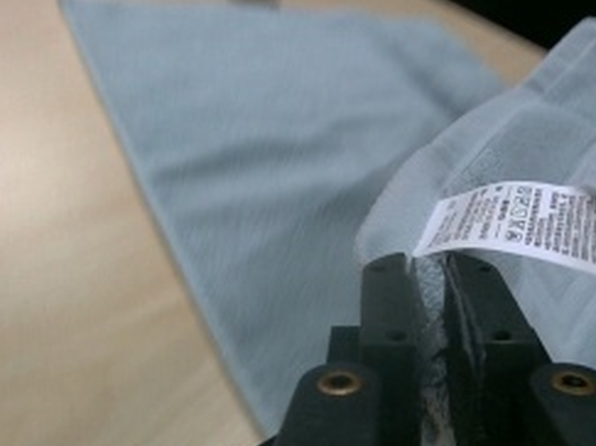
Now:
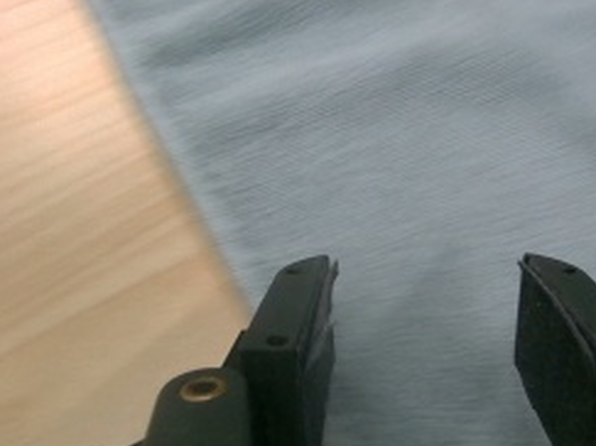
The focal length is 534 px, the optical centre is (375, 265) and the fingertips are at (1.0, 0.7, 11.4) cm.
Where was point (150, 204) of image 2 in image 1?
[153, 266]
